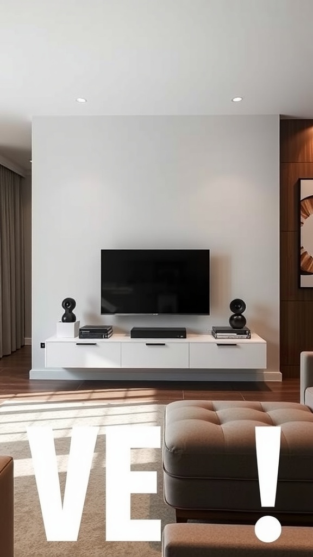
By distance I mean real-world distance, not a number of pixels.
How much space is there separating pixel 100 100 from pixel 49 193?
1.08 m

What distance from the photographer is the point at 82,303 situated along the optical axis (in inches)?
189

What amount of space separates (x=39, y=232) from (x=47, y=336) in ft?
3.51

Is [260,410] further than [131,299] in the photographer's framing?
No

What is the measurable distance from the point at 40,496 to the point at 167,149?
11.5ft

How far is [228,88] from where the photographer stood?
405cm

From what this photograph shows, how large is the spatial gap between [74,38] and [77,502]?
2.82m

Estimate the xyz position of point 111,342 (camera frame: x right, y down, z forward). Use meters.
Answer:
(-0.42, 0.60, 4.42)

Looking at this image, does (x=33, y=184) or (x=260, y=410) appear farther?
(x=33, y=184)

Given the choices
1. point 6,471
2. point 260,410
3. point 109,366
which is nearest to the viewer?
point 6,471

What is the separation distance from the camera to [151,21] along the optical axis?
2930 millimetres

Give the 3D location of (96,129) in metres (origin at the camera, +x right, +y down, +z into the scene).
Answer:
(-0.61, -1.52, 4.80)

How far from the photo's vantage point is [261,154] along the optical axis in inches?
187

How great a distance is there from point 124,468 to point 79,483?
10.9 inches

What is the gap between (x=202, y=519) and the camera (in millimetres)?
1959

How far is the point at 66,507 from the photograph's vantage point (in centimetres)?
216

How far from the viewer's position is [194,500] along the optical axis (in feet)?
6.08

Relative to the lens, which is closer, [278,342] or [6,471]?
[6,471]

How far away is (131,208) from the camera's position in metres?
4.80

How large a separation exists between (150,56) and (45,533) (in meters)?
3.08

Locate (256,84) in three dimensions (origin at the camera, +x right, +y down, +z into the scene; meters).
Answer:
(0.84, -1.63, 3.96)

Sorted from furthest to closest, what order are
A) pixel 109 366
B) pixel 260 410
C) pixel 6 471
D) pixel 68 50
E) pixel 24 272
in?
pixel 24 272
pixel 109 366
pixel 68 50
pixel 260 410
pixel 6 471

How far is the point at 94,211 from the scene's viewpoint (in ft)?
15.8
